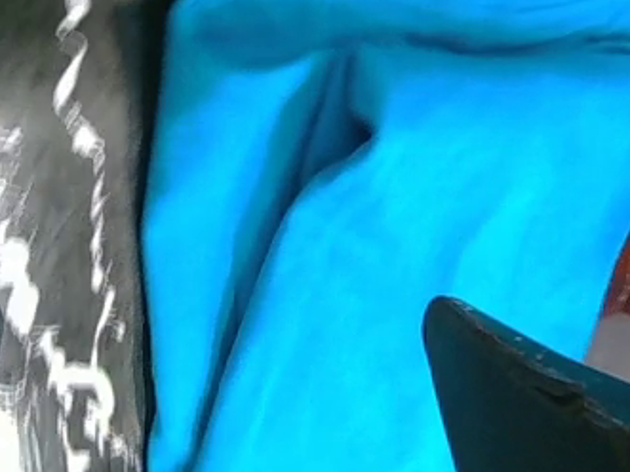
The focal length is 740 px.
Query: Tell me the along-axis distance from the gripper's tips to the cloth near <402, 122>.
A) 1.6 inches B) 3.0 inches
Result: B
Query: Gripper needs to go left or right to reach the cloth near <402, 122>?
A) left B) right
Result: B
